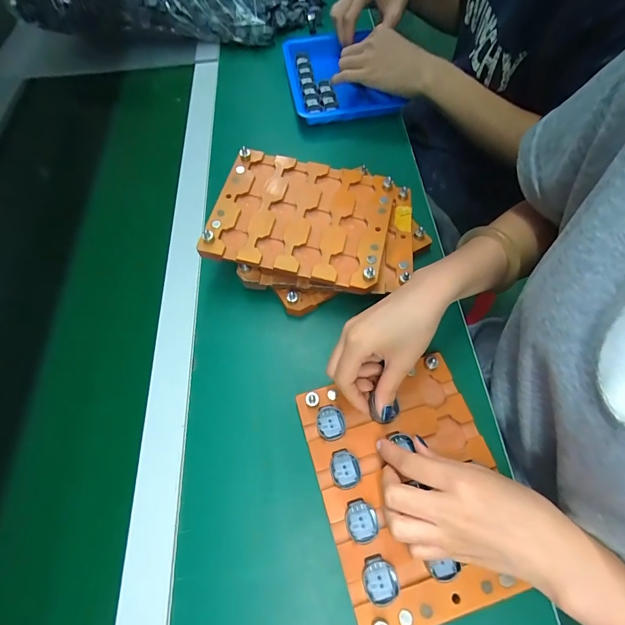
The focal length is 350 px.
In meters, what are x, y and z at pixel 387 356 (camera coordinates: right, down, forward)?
(0.063, 0.037, 0.291)

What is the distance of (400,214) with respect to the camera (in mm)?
404

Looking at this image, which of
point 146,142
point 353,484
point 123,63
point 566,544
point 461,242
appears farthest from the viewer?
point 146,142

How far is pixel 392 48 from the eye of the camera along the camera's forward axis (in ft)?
1.55

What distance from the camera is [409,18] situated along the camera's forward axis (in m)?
0.56

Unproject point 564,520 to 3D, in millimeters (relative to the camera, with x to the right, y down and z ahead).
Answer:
(165, 136, 227)

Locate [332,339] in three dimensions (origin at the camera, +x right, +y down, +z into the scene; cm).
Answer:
(2.1, 2.9, 36.6)

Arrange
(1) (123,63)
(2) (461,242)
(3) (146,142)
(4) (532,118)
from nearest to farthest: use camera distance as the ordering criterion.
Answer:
(2) (461,242) < (4) (532,118) < (1) (123,63) < (3) (146,142)

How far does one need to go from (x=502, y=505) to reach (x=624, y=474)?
68 mm

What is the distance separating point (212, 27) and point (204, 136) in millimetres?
267

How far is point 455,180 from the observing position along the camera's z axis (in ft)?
1.94

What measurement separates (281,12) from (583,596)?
0.84m

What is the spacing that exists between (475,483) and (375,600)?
0.12m

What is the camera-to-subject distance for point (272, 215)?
380mm

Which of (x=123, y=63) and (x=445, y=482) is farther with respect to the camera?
(x=123, y=63)

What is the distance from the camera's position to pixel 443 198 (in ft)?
1.97

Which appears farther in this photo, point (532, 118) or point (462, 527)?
point (532, 118)

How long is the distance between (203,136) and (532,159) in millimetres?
763

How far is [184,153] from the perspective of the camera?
0.88m

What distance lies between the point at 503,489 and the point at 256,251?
0.944 ft

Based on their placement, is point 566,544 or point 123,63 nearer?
point 566,544

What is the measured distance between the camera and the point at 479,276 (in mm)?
312

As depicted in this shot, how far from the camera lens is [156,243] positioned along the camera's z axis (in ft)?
3.82
